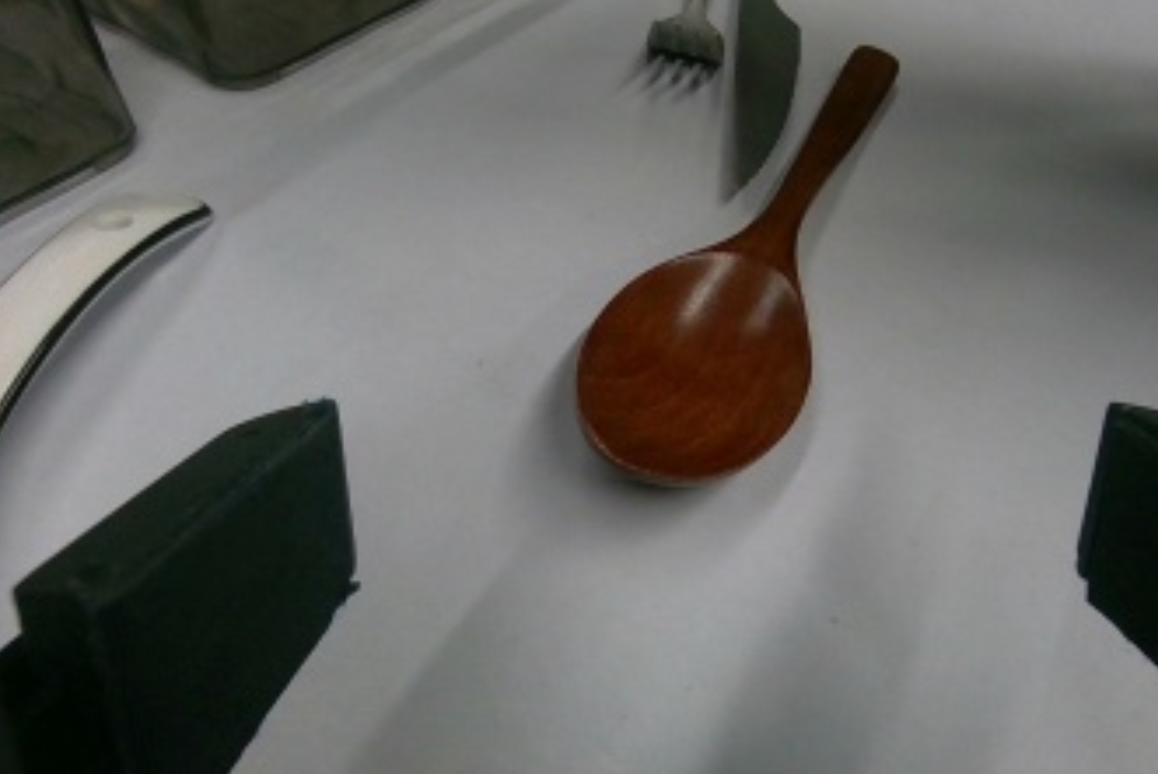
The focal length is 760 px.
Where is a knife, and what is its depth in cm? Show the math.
Pixel: (767, 36)
Endpoints: (735, 73), (794, 74)
Size in the image = sqrt((794 - 735)**2 + (74 - 73)**2) = 59 px
Physical size ~ 1.8 cm
Depth = focal length * physical size / size in the image = 760 * 1.8 / 59 = 23.2 cm
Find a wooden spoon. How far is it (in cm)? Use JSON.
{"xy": [694, 351], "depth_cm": 14.0}
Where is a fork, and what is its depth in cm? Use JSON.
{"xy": [687, 40], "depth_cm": 23.3}
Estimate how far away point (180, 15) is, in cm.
18.0
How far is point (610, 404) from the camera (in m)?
0.130
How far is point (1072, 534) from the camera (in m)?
0.148
